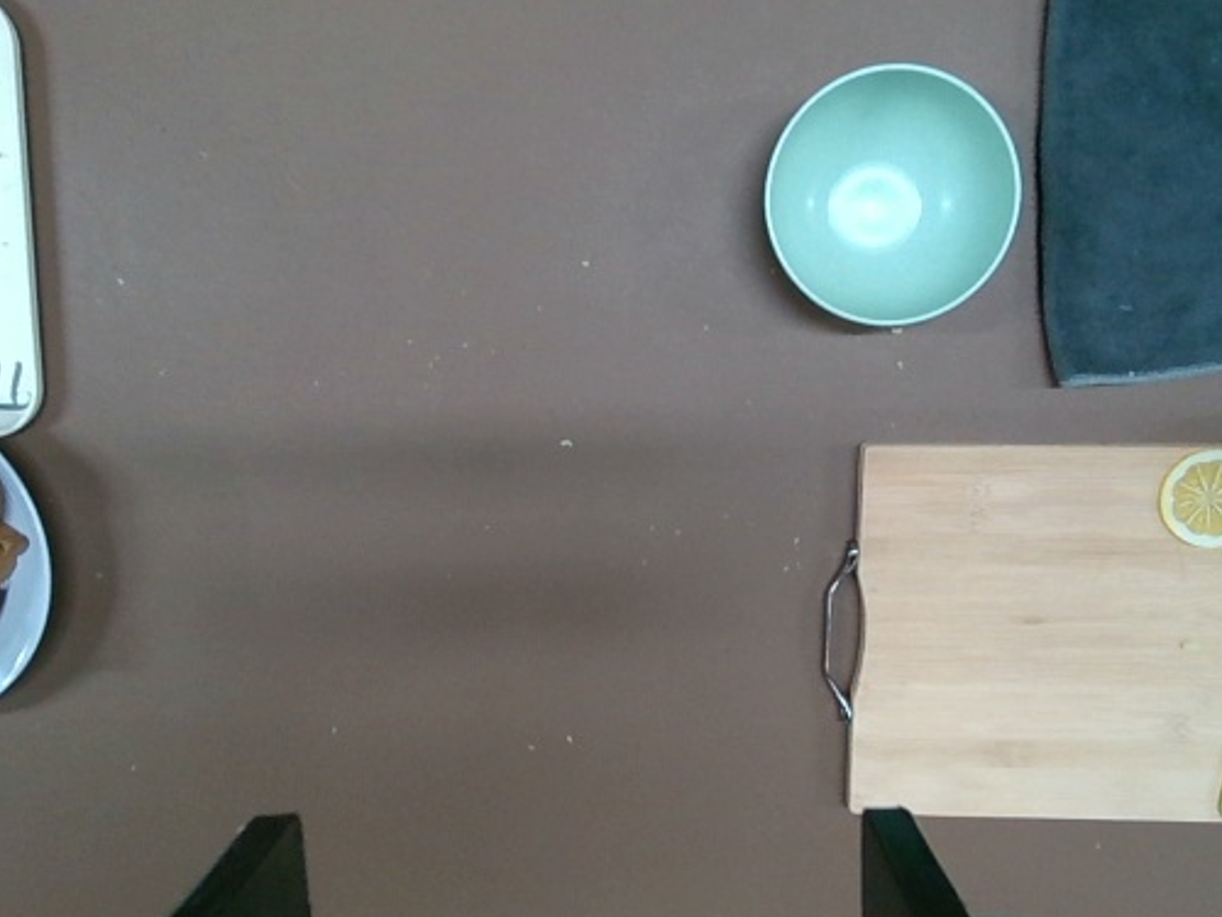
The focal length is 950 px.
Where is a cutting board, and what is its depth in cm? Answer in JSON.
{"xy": [1059, 654], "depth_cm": 58.0}
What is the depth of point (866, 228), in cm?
54.4
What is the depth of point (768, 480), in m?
0.580
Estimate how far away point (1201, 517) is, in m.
0.559
